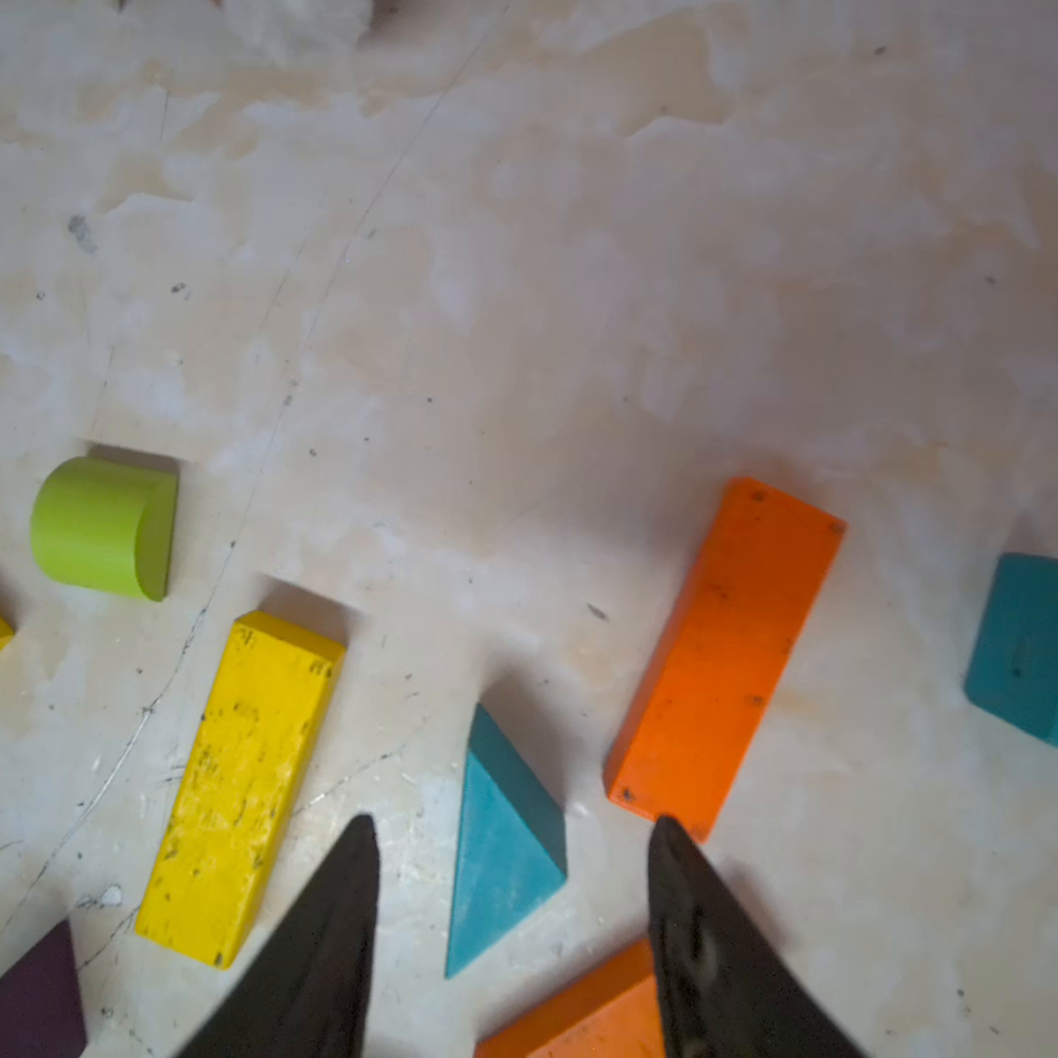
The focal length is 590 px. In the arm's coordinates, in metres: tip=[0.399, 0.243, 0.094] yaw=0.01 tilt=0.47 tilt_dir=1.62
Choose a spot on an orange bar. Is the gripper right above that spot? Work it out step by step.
Orange bar: at (599, 1019)
Where the gripper would land: (504, 710)
Offset right in the image ~ 0.027 m
Offset up in the image ~ -0.077 m
Image right, in the arm's axes = (cos(yaw), sin(yaw)) = (cos(0.01), sin(0.01)) = (1.000, 0.010)
Image up, in the arm's axes = (-sin(yaw), cos(yaw)) = (-0.010, 1.000)
Move = offset right * image right + offset up * image up = 0.027 * (1.000, 0.010) + (-0.077) * (-0.010, 1.000) = (0.028, -0.077) m
Goal = tip + move = (0.399, 0.243) + (0.028, -0.077) = (0.427, 0.166) m
Distance to move = sqrt(0.028**2 + (-0.077)**2) = 0.082 m
Lined up (within 0.02 m)? 0.082 >= 0.02, so no
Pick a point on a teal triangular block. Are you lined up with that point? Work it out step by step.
Teal triangular block: at (511, 839)
Where the gripper would land: (504, 710)
Offset right in the image ~ 0.002 m
Offset up in the image ~ -0.024 m
Image right, in the arm's axes = (cos(yaw), sin(yaw)) = (cos(0.01), sin(0.01)) = (1.000, 0.010)
Image up, in the arm's axes = (-sin(yaw), cos(yaw)) = (-0.010, 1.000)
Move = offset right * image right + offset up * image up = 0.002 * (1.000, 0.010) + (-0.024) * (-0.010, 1.000) = (0.002, -0.024) m
Goal = tip + move = (0.399, 0.243) + (0.002, -0.024) = (0.401, 0.219) m
Distance to move = sqrt(0.002**2 + (-0.024)**2) = 0.024 m
Lined up (within 0.02 m)? 0.024 >= 0.02, so no
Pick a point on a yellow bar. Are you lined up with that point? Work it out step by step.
Yellow bar: at (277, 677)
Where the gripper would land: (504, 710)
Offset right in the image ~ -0.063 m
Offset up in the image ~ 0.012 m
Image right, in the arm's axes = (cos(yaw), sin(yaw)) = (cos(0.01), sin(0.01)) = (1.000, 0.010)
Image up, in the arm's axes = (-sin(yaw), cos(yaw)) = (-0.010, 1.000)
Move = offset right * image right + offset up * image up = -0.063 * (1.000, 0.010) + 0.012 * (-0.010, 1.000) = (-0.063, 0.011) m
Goal = tip + move = (0.399, 0.243) + (-0.063, 0.011) = (0.336, 0.254) m
Distance to move = sqrt((-0.063)**2 + 0.011**2) = 0.064 m
Lined up (within 0.02 m)? 0.064 >= 0.02, so no
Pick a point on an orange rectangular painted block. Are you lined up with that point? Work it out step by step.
Orange rectangular painted block: at (764, 560)
Where the gripper would land: (504, 710)
Offset right in the image ~ 0.070 m
Offset up in the image ~ 0.043 m
Image right, in the arm's axes = (cos(yaw), sin(yaw)) = (cos(0.01), sin(0.01)) = (1.000, 0.010)
Image up, in the arm's axes = (-sin(yaw), cos(yaw)) = (-0.010, 1.000)
Move = offset right * image right + offset up * image up = 0.070 * (1.000, 0.010) + 0.043 * (-0.010, 1.000) = (0.070, 0.044) m
Goal = tip + move = (0.399, 0.243) + (0.070, 0.044) = (0.469, 0.287) m
Distance to move = sqrt(0.070**2 + 0.044**2) = 0.083 m
Lined up (within 0.02 m)? 0.083 >= 0.02, so no
